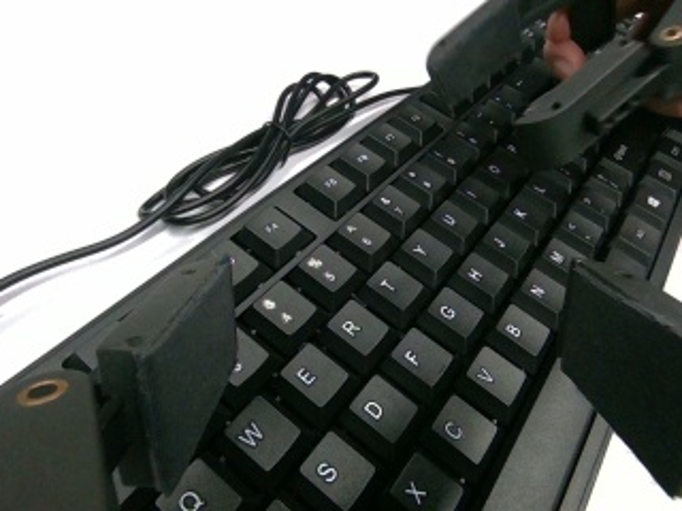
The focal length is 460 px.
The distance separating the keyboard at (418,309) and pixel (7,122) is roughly 0.18 metres.
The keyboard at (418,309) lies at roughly 0.14 metres from the camera.
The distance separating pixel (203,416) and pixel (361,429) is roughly 0.04 metres.
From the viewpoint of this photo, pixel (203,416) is 0.08 metres away.
